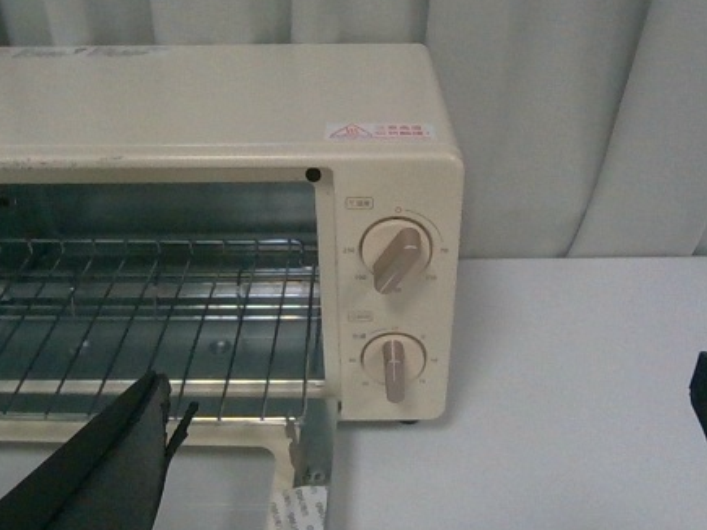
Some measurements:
<question>Estimate depth: the spot at (x=455, y=98). Give it in centimetres. Tell me briefly.</question>
<answer>Looks like 49.1 cm.</answer>
<question>how much further back is the spot at (x=668, y=52) compared to the spot at (x=438, y=373)
Give it in centimetres. Tell me briefly.</question>
<answer>Looks like 7.6 cm.</answer>
<question>Could you check if the spot at (x=329, y=21) is closer to the camera than 30 cm? (Y/N)</question>
<answer>N</answer>
<question>Work out how far the spot at (x=529, y=233) is from the camera's viewpoint. Give it in centimetres. Tell me briefly.</question>
<answer>Approximately 57.7 cm.</answer>
<question>What distance is there between the spot at (x=438, y=373) and the spot at (x=30, y=2)? Give it in centimetres. Tell me briefly.</question>
<answer>About 39.4 cm apart.</answer>
<question>If I'm looking through this camera, how far away is the spot at (x=30, y=2)? Give it in centimetres. Tell me briefly.</question>
<answer>About 46.4 cm.</answer>
